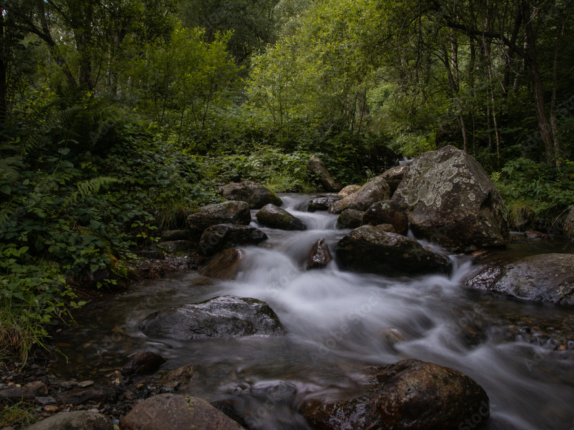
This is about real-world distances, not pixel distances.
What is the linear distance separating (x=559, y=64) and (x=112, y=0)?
39.0 feet

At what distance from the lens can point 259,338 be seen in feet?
12.4

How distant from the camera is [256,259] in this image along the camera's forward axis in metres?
5.89

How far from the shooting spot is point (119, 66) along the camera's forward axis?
778 cm

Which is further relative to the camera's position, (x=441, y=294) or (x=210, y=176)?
(x=210, y=176)

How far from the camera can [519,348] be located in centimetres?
360

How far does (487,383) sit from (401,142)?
46.3 ft

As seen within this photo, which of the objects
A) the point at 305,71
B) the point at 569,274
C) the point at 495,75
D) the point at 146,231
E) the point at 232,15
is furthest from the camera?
the point at 232,15

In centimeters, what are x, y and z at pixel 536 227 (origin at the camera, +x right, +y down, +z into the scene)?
(561, 28, 757)

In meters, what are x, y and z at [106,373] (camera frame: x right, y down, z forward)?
(-1.46, 1.29, 2.84)

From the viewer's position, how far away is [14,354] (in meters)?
2.77

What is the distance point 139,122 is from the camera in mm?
6889

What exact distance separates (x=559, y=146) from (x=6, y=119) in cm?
1139

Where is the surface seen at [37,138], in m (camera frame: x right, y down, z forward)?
(-3.53, -1.09, 4.96)

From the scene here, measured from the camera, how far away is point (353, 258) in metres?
5.78

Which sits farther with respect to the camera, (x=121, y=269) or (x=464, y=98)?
(x=464, y=98)

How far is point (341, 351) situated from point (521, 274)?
3.09m

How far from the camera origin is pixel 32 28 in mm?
8385

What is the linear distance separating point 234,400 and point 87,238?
9.02 feet

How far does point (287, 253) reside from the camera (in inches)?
252

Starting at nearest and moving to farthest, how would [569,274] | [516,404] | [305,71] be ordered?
[516,404], [569,274], [305,71]

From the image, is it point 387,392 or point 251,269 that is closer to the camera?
point 387,392

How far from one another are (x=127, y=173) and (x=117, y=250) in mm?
1695
